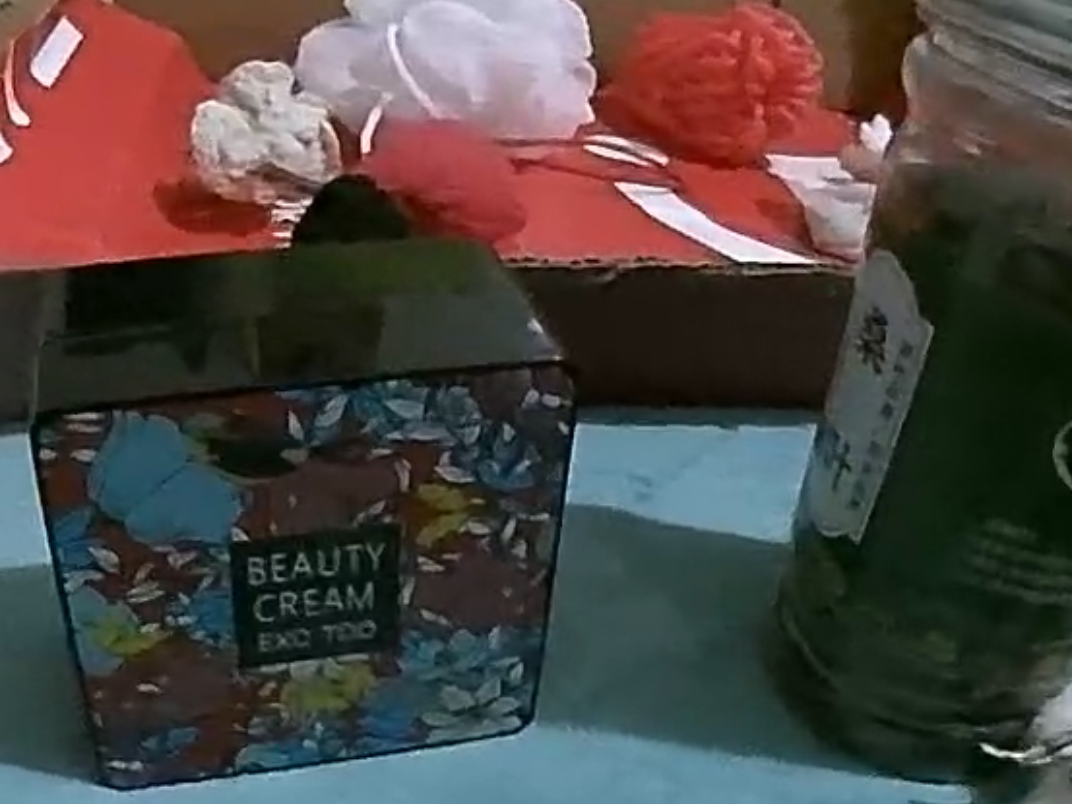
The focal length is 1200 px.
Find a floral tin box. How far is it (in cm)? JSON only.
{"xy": [299, 465], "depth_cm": 14.7}
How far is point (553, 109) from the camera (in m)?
0.362
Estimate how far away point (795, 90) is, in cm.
38.8
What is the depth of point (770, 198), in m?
0.384
